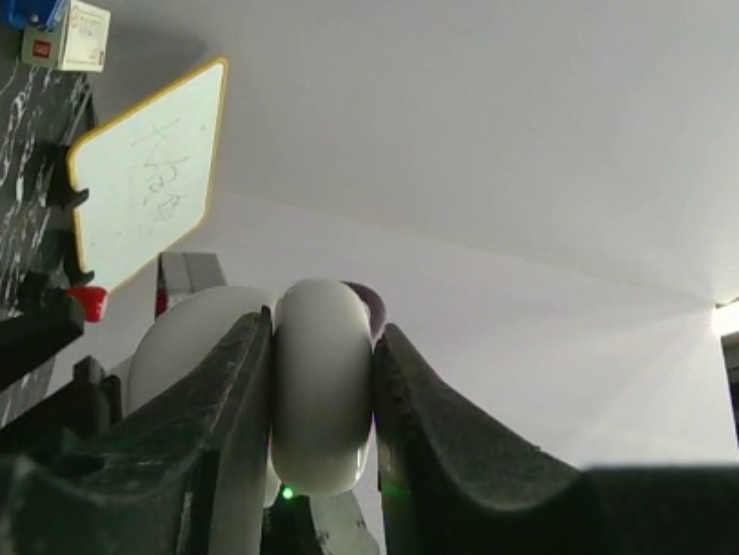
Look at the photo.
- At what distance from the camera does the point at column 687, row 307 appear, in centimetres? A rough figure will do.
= 112
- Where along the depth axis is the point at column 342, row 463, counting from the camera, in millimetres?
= 136
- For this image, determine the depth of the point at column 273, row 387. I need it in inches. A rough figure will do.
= 5
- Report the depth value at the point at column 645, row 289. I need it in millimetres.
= 1119
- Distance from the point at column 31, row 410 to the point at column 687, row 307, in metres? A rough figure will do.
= 1.06
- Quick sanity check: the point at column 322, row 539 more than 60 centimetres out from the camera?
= no
